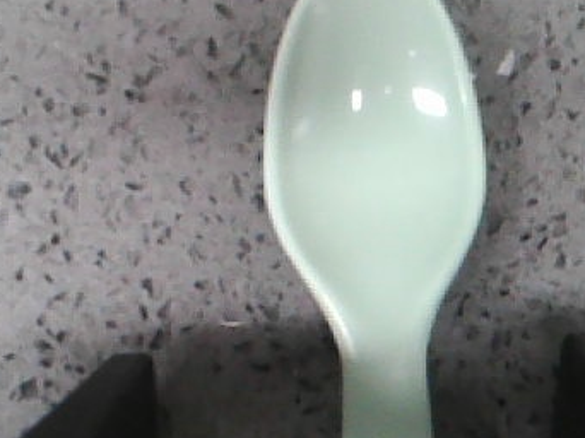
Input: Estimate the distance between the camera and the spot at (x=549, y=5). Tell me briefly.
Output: Somewhere near 0.125m.
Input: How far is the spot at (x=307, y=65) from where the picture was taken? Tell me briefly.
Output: Estimated at 0.121m.
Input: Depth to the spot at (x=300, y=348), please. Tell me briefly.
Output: Approximately 0.124m.
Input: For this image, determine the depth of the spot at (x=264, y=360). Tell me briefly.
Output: The camera is 0.124m from the spot at (x=264, y=360).
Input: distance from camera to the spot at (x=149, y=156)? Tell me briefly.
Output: It's 0.128m away.
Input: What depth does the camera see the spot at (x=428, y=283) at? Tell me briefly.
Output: I'd estimate 0.116m.
